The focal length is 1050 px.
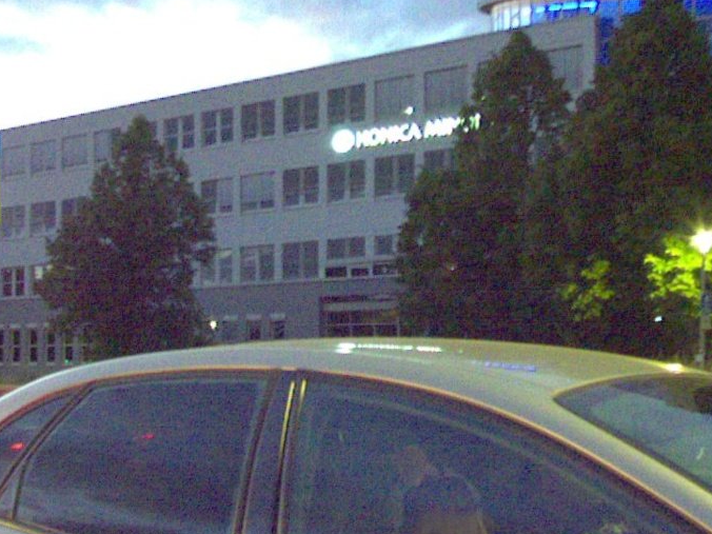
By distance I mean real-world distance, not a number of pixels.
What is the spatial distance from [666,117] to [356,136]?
968 inches

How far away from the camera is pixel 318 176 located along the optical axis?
52.9 metres

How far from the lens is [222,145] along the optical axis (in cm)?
6300

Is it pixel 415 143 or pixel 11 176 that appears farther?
pixel 11 176

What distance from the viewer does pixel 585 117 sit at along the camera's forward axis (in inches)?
1208

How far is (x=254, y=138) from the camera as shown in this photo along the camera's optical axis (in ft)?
181

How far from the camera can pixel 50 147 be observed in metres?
62.1

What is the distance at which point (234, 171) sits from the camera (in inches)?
2177

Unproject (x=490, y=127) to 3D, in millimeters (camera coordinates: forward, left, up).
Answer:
(36681, -4387, 4487)

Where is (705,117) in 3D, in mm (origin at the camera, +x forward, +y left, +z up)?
(30125, -9216, 3836)

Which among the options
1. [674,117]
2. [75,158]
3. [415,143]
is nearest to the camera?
[674,117]

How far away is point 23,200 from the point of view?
62.8m

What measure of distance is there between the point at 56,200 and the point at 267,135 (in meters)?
15.0

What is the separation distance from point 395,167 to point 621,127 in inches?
836

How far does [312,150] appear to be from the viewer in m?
53.2

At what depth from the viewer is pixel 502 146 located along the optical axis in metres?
35.5

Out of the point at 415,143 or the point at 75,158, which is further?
the point at 75,158

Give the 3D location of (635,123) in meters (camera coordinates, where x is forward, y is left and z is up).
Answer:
(30.14, -7.44, 3.73)

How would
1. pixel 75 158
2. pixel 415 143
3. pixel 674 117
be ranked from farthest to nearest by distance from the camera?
pixel 75 158, pixel 415 143, pixel 674 117

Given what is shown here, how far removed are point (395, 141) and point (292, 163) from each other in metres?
5.71

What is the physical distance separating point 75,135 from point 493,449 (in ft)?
200

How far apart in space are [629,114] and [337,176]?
2323 centimetres

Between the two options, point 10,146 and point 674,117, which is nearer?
point 674,117
